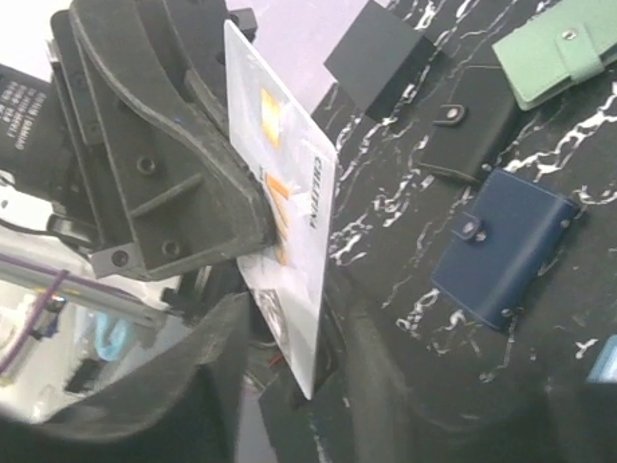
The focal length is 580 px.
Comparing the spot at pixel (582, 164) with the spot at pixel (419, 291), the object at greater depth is the spot at pixel (419, 291).
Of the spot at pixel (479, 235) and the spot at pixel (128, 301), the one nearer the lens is the spot at pixel (479, 235).
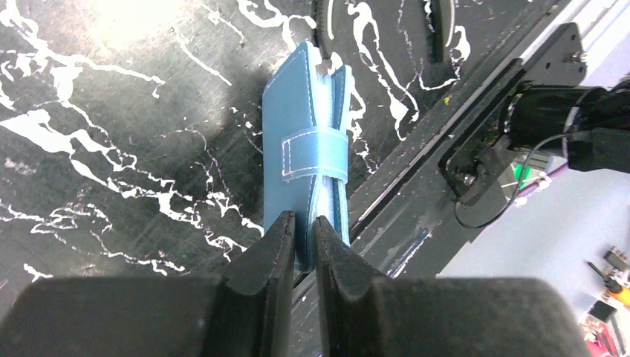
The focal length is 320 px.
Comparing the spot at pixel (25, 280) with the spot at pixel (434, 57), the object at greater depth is the spot at pixel (434, 57).
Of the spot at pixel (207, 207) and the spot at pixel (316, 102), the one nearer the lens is the spot at pixel (316, 102).
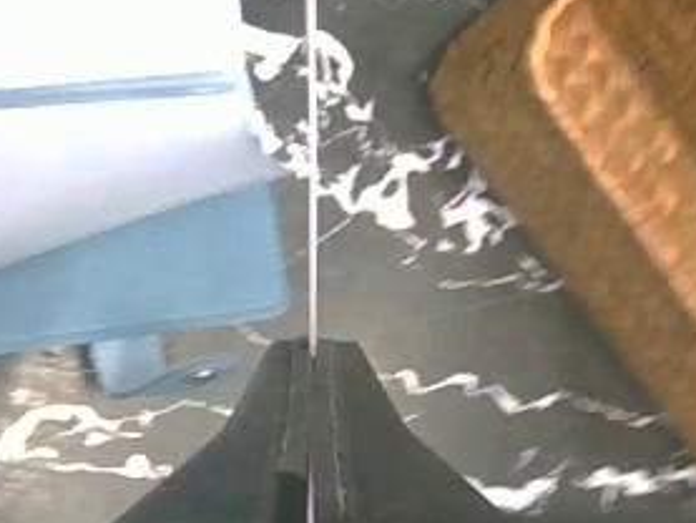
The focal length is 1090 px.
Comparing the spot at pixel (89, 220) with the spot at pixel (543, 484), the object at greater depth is the spot at pixel (543, 484).
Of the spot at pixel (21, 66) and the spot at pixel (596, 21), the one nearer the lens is the spot at pixel (21, 66).
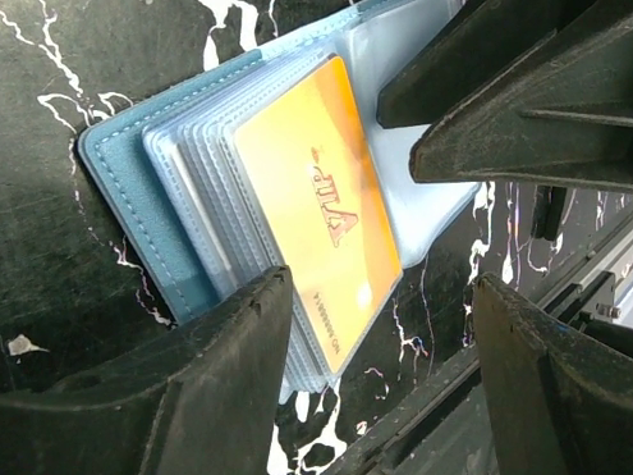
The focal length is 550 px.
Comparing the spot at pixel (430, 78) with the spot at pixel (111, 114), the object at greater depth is the spot at pixel (430, 78).
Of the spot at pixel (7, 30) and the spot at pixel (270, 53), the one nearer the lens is the spot at pixel (7, 30).
